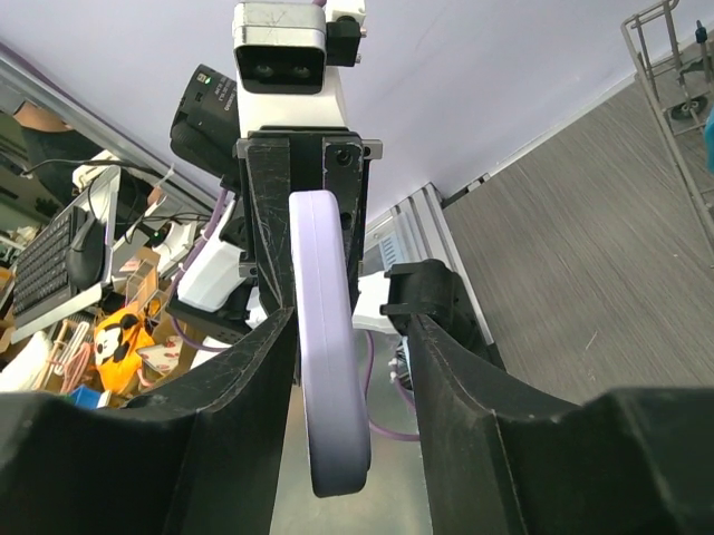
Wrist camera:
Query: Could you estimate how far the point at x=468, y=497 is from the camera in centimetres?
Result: Around 6.8cm.
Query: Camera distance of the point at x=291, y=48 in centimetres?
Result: Around 19.7cm.
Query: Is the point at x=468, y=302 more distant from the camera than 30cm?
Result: Yes.
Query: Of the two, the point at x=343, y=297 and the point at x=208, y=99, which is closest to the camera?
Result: The point at x=343, y=297.
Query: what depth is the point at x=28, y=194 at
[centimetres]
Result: Around 373.6cm.
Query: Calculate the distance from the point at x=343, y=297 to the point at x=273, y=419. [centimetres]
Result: Around 3.5cm.
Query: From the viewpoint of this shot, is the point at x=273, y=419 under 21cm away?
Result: Yes.
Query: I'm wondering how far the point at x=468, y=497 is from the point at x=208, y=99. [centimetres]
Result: Around 28.8cm.
